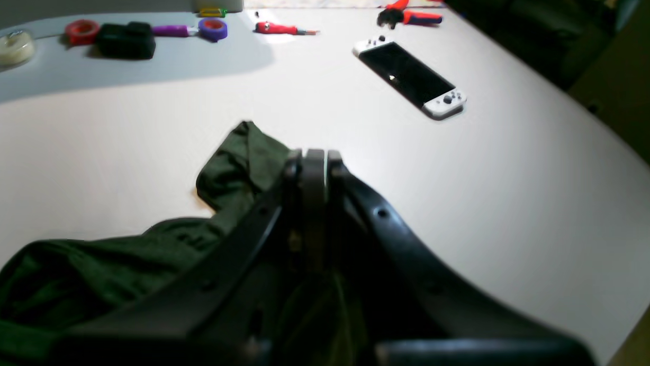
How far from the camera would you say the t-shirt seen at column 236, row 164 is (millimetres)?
The camera is 345 mm from the t-shirt seen at column 236, row 164.
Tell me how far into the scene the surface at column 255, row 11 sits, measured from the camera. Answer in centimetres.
About 63.2 cm.
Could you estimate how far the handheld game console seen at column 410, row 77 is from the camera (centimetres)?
It's 54.1 cm away.
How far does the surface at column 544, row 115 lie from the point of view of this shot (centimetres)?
I'd estimate 55.8 cm.
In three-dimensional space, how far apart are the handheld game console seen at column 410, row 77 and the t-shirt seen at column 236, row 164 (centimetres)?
Roughly 37.3 cm in a straight line.
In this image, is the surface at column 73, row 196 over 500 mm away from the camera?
no
